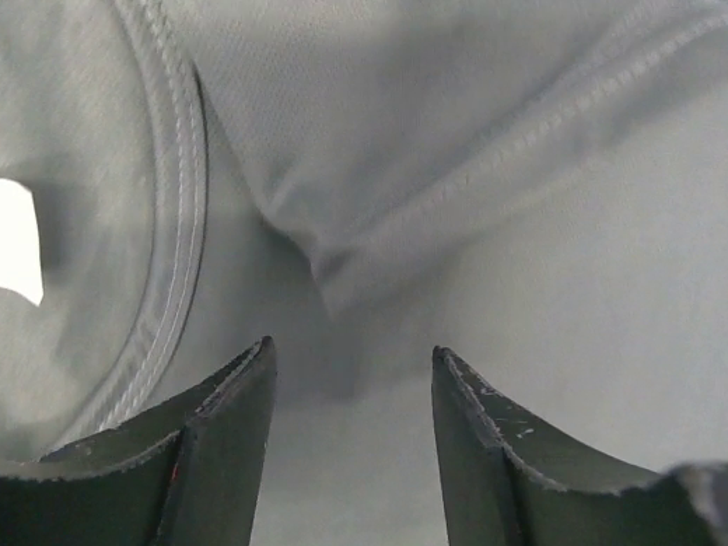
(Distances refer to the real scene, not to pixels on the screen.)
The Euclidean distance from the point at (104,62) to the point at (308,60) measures 4.7 cm.
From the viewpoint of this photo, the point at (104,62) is 12.7 cm away.
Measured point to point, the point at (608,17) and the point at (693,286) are 11.6 cm apart.
